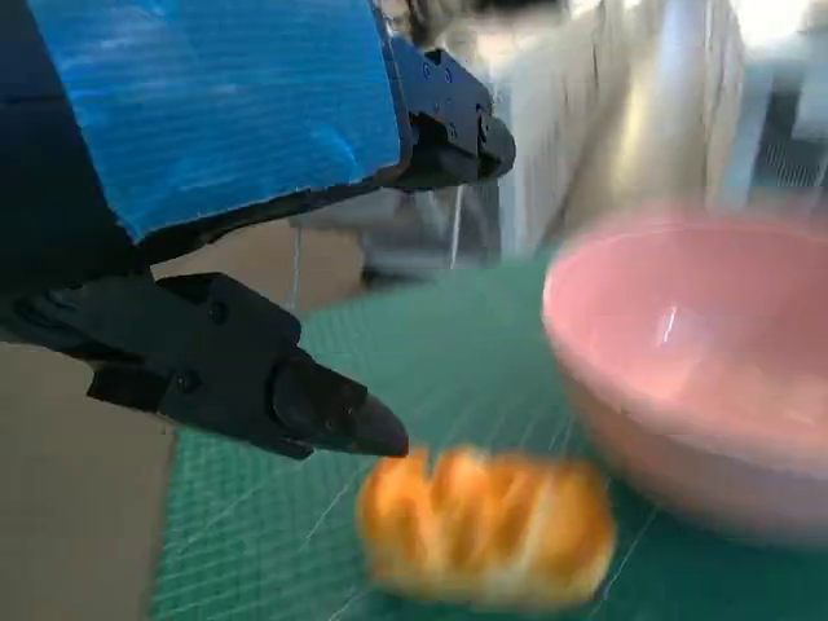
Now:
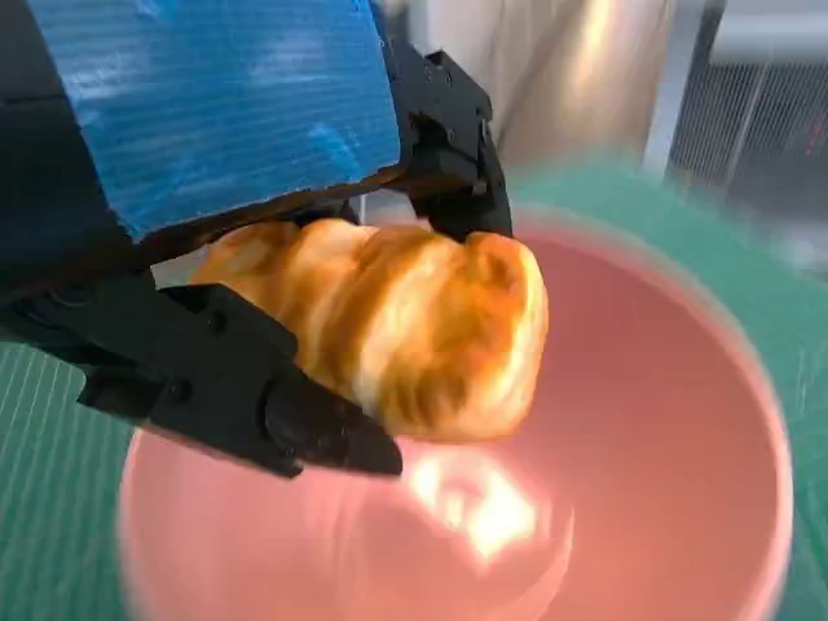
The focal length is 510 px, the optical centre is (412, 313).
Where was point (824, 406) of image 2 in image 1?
out of view
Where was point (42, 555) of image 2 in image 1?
hidden
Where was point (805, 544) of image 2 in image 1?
out of view
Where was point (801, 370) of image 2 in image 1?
out of view
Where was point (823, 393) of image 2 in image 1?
out of view
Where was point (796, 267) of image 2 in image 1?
out of view
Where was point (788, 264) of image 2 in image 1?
out of view
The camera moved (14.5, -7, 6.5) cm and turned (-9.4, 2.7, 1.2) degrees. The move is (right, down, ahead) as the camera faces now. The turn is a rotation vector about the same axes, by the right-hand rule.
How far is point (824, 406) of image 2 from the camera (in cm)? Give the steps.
Match in image 1: out of view, so can't triangulate
Estimated depth ≈ 24.3 cm
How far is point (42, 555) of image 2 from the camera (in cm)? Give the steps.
Match in image 1: hidden, so can't triangulate
Estimated depth ≈ 23.6 cm
